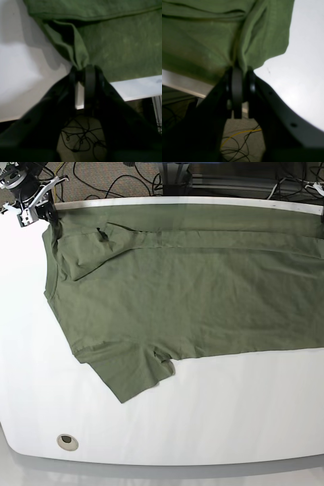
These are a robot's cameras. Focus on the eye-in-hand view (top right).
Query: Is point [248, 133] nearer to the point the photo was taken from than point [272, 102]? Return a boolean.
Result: False
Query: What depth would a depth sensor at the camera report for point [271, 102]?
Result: Around 7.3 centimeters.
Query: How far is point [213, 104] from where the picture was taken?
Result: Around 7.2 centimeters.
